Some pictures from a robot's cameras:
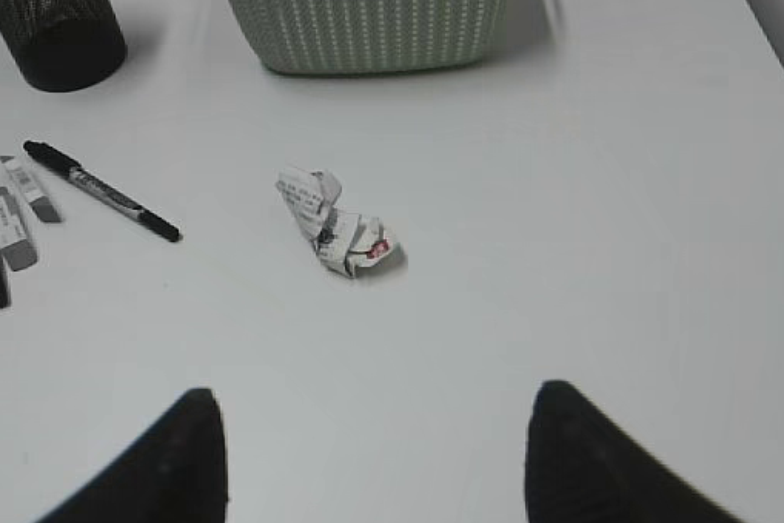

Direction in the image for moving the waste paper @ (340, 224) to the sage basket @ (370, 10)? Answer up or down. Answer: up
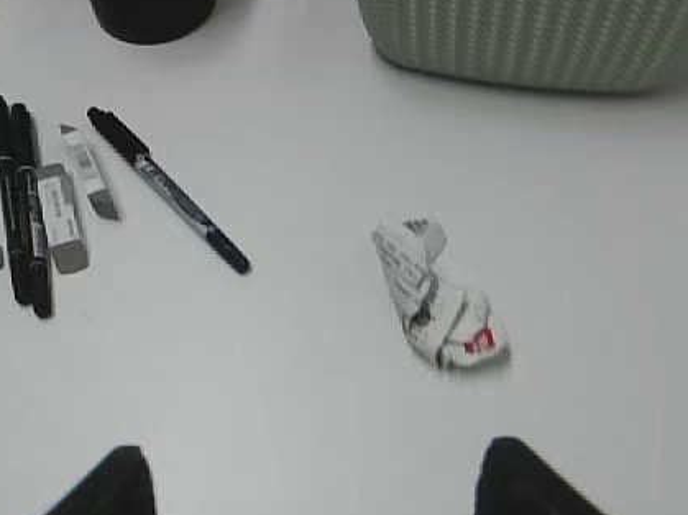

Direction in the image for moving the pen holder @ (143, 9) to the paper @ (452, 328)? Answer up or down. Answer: down
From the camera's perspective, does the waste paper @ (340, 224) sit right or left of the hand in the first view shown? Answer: left
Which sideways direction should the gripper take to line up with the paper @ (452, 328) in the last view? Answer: right
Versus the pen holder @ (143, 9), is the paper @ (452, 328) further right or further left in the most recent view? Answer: right
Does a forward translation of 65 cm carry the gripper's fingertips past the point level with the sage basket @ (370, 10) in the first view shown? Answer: yes
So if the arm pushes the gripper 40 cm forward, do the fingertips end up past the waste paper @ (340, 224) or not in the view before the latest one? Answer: yes
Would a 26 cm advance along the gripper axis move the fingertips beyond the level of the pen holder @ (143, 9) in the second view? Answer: no
